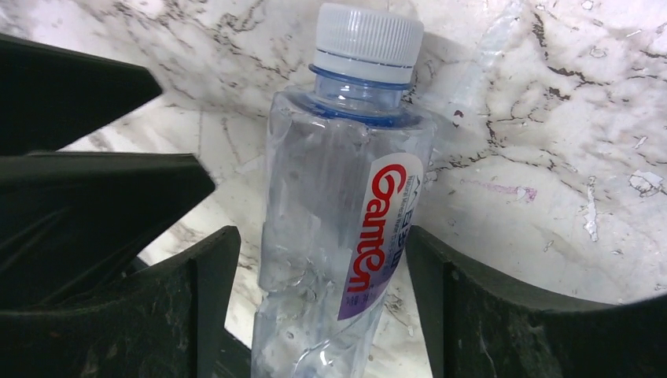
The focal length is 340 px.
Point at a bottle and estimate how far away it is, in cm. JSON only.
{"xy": [351, 137], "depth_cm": 9.4}
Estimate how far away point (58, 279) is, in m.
0.091
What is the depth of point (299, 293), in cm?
12.2
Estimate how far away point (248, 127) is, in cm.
17.6
